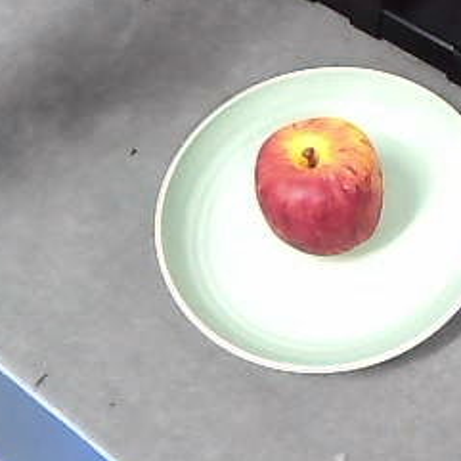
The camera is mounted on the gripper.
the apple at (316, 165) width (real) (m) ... 0.067
